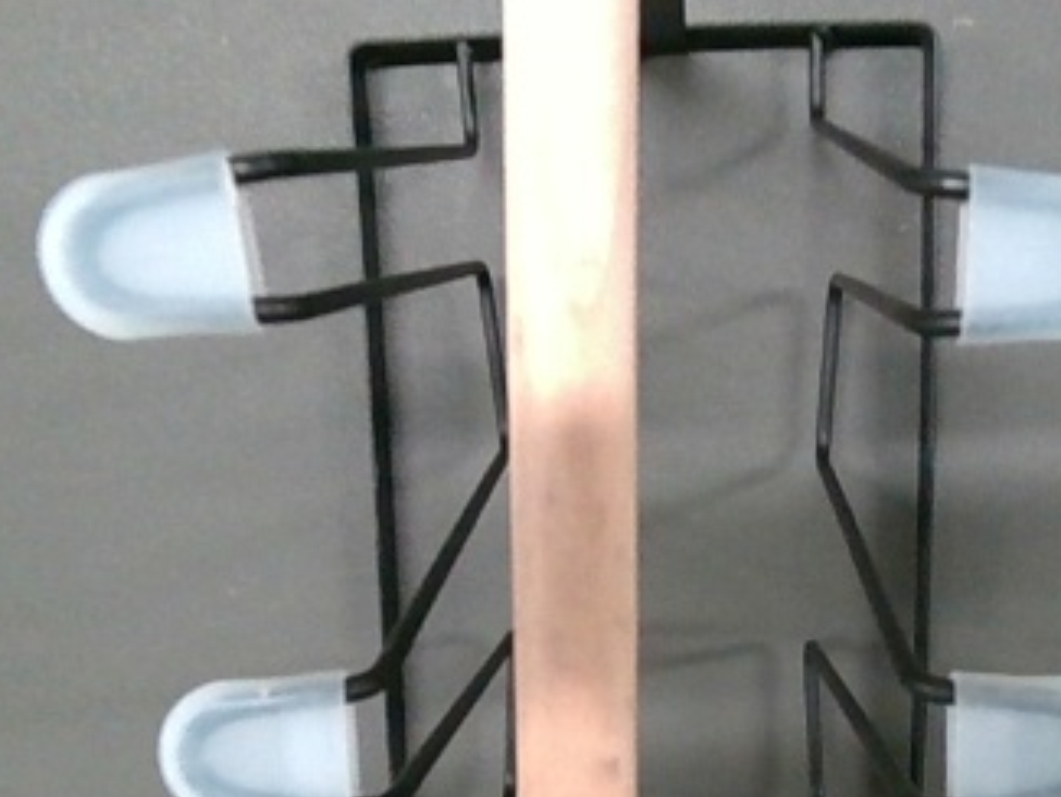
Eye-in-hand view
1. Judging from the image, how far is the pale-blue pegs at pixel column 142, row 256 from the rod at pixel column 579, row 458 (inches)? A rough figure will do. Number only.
2
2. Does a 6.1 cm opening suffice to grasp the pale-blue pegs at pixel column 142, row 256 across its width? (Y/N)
Y
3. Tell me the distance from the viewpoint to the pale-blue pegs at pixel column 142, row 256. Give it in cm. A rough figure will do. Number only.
14
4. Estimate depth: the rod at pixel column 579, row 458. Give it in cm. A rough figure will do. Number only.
13
